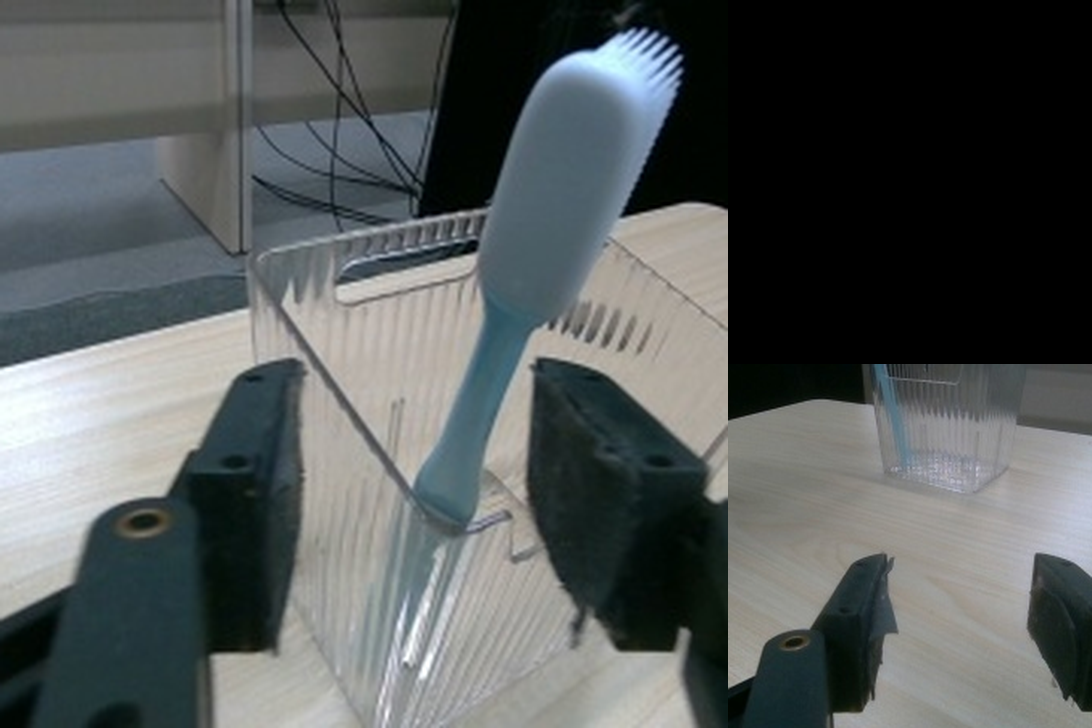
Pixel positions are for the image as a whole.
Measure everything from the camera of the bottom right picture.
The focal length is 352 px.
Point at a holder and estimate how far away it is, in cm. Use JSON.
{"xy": [946, 421], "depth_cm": 26.7}
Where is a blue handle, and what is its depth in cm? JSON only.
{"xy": [893, 413], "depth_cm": 29.1}
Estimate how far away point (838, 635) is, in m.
0.069
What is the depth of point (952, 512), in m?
0.268
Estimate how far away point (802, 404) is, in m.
0.562
